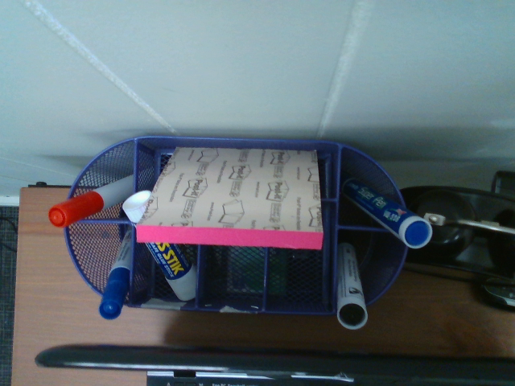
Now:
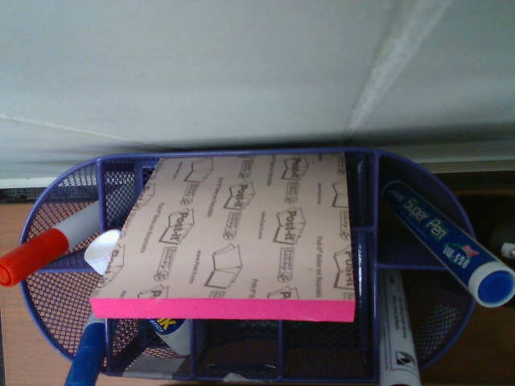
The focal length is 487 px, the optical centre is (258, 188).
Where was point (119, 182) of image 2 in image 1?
[144, 162]
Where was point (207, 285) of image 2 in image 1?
[220, 221]
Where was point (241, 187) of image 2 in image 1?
[240, 167]
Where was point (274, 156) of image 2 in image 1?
[264, 150]
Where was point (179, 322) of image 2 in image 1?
[186, 269]
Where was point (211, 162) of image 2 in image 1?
[216, 151]
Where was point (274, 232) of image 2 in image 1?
[267, 194]
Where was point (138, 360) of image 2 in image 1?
[151, 301]
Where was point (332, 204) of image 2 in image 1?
[308, 179]
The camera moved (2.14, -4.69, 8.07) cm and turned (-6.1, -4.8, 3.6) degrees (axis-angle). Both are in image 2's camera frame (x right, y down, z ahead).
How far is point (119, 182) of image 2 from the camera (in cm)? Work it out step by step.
Same point in image 1: (144, 162)
Lens distortion: small
With the camera's turn undone = (144, 162) rotated by (6.1, 4.8, -3.6) degrees = (182, 116)
Parallax in y = 116 - 182 = -66 px
Pixels from centre = 116 - 188 = -72 px
Depth = (focal length × move down - pixels from centre × move ahead) / parallax = (487 × (-4.69) - (-72) × 8.07) / (-66) = (-2284.03 - (-581.04)) / (-66) = -1702.99 / (-66) = 25.8 cm
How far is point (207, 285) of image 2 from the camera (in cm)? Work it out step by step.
Same point in image 1: (220, 221)
Lens distortion: small
With the camera's turn undone = (220, 221) rotated by (6.1, 4.8, -3.6) degrees = (261, 170)
Parallax in y = 170 - 285 = -115 px
Pixels from centre = 170 - 188 = -18 px
Depth = (focal length × move down - pixels from centre × move ahead) / parallax = (487 × (-4.69) - (-18) × 8.07) / (-115) = (-2284.03 - (-145.26)) / (-115) = -2138.77 / (-115) = 18.6 cm
